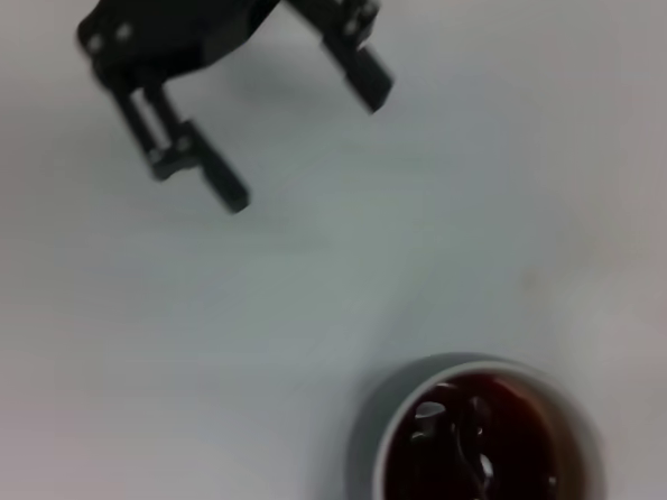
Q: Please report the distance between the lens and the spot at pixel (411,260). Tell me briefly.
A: Roughly 31.9 cm from the viewpoint.
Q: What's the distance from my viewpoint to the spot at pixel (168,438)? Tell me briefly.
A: I'd say 29.9 cm.
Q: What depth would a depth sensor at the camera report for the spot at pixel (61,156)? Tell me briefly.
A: Roughly 32.6 cm from the viewpoint.
